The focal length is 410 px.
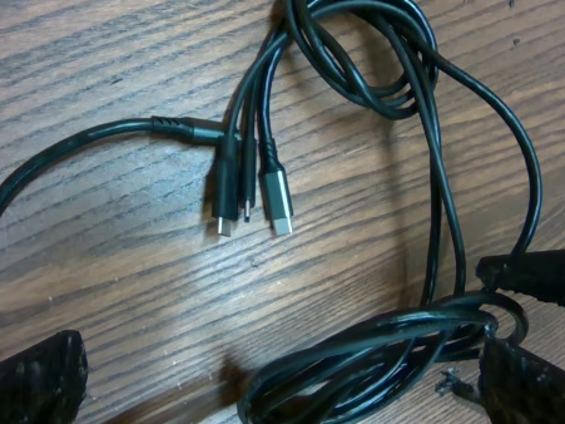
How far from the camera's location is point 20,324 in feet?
0.502

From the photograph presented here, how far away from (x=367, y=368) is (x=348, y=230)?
63 millimetres

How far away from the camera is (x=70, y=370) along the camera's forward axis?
9.0 cm

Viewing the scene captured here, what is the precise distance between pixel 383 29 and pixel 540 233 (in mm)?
152

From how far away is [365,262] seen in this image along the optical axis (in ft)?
0.655

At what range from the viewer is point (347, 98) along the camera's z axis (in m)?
0.185

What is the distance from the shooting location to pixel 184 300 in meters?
0.172

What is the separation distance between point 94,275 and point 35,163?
1.89 inches

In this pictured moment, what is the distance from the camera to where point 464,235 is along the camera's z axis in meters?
0.220

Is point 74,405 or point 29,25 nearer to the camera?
point 74,405

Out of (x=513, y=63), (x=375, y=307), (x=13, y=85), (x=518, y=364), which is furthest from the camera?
(x=513, y=63)

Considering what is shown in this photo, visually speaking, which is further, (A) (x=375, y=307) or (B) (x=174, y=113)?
(A) (x=375, y=307)

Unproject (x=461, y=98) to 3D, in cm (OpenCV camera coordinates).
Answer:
(10.0, -6.3, 22.5)

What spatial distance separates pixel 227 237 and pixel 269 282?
0.028 metres

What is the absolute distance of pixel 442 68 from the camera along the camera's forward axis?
0.186 metres

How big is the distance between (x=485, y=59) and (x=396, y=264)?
0.432ft

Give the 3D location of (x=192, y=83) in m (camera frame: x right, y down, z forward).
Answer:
(-0.039, -0.056, 0.178)

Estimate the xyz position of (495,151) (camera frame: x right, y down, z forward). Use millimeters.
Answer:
(122, -35, 230)

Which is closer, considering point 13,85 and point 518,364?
point 518,364

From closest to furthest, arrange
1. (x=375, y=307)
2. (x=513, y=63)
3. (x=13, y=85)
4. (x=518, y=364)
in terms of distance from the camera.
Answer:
(x=518, y=364) → (x=13, y=85) → (x=375, y=307) → (x=513, y=63)

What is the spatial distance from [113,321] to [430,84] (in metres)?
0.171

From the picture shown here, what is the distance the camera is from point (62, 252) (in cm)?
15.9

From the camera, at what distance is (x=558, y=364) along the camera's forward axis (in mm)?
236
